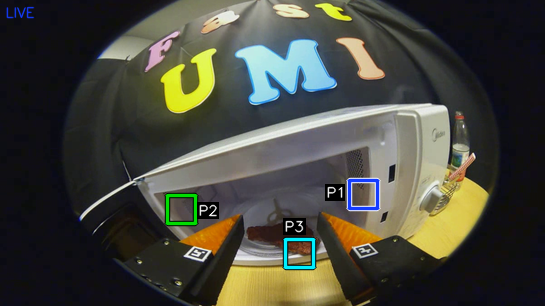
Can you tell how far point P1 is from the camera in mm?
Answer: Roughly 142 millimetres.
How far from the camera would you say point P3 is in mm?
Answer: The camera is 171 millimetres from point P3.
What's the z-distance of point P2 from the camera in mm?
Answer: 193 millimetres from the camera.
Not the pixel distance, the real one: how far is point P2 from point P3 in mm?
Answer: Approximately 201 millimetres.
